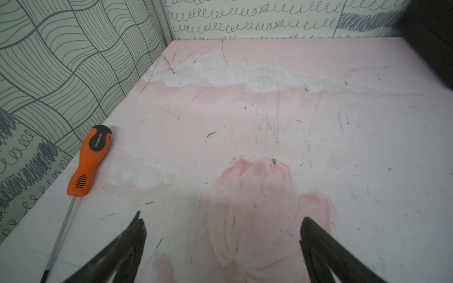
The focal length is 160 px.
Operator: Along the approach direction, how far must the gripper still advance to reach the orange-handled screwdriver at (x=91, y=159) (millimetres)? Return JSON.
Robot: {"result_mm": 94}
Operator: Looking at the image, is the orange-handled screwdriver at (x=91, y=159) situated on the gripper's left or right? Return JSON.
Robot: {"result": "left"}
